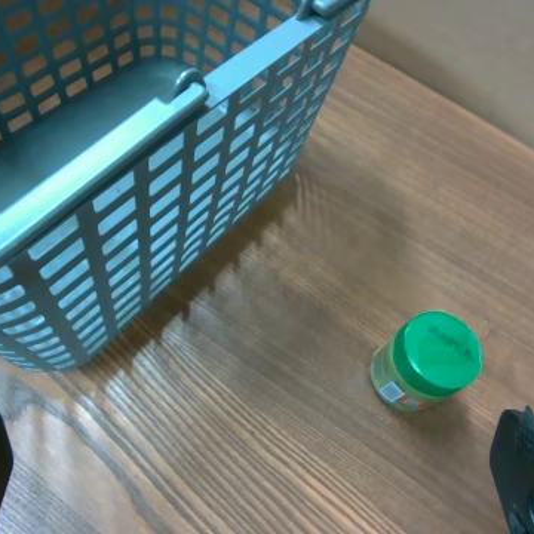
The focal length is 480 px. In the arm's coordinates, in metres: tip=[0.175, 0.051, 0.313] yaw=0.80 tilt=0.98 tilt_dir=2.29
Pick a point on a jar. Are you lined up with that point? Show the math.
Jar: pixel (427, 362)
Going straight down, the gripper lands at: (197, 513)
Gap right in the picture ≈ 0.170 m
Gap up in the picture ≈ 0.104 m
Picture right, in the arm's axes = (cos(yaw), sin(yaw)) = (cos(0.80), sin(0.80)) = (0.697, 0.717)
Picture up, in the arm's axes = (-sin(yaw), cos(yaw)) = (-0.717, 0.697)
Move = gap right × picture right + gap up × picture up = 0.170 × (0.697, 0.717) + 0.104 × (-0.717, 0.697) = (0.044, 0.194) m
Goal = tip + move = (0.175, 0.051) + (0.044, 0.194) = (0.219, 0.245) m
Length of the move = √(0.044² + 0.194²) = 0.199 m
Lined up (within 0.02 m)? 0.199 ≥ 0.02, so no
